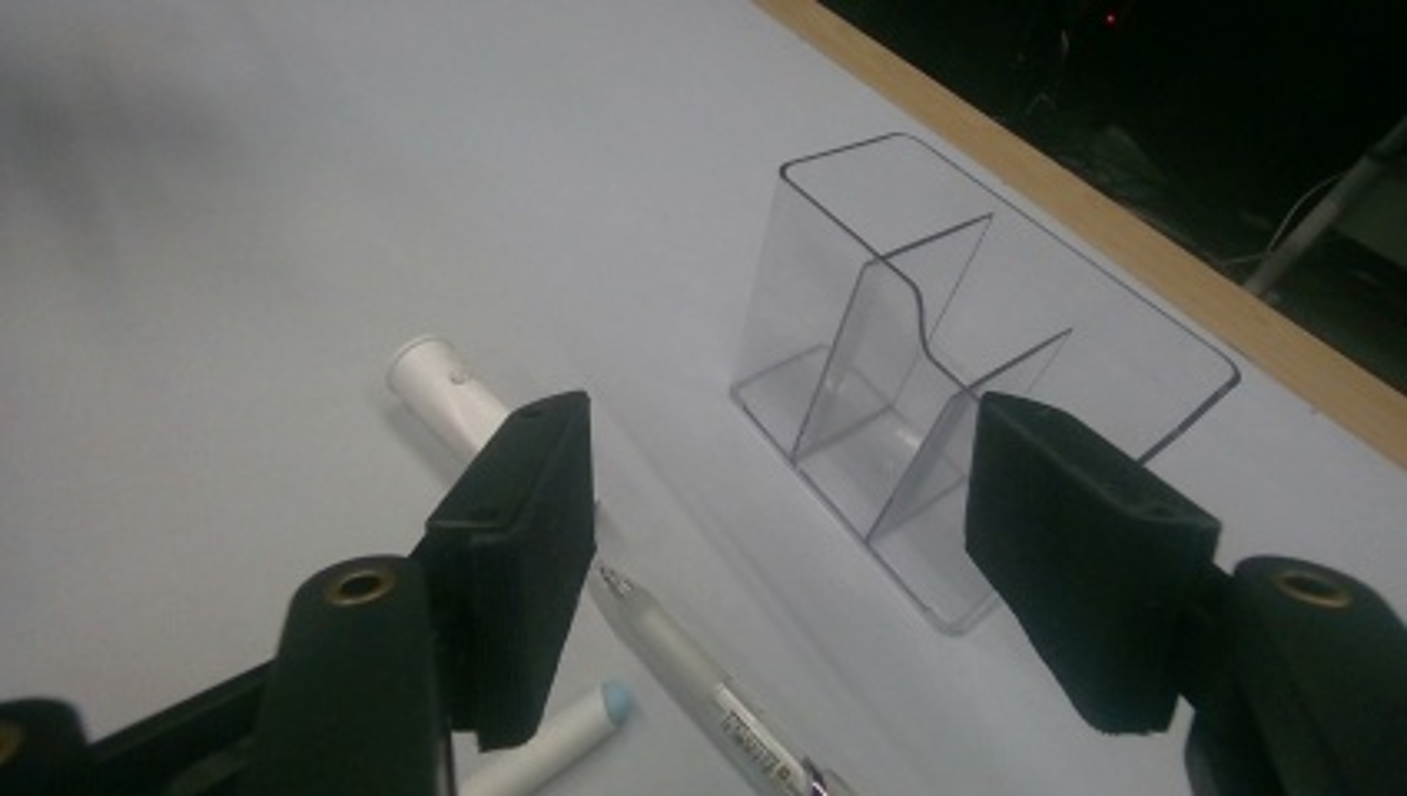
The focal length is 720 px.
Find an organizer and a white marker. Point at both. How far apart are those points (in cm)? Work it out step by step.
Organizer: pixel (927, 383), depth ≈ 19.5 cm
White marker: pixel (446, 386), depth ≈ 24.0 cm
Gap in the image plane ≈ 14.6 cm
Depth gap = 24.0 - 19.5 = 4.5 cm
Total distance = √(gap in the image plane² + depth gap²) = √(14.6² + 4.5²) = 15.3 cm
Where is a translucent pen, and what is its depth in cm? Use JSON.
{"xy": [698, 661], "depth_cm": 21.2}
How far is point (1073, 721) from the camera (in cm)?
22.3
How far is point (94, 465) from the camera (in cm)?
22.8
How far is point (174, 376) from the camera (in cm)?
25.5
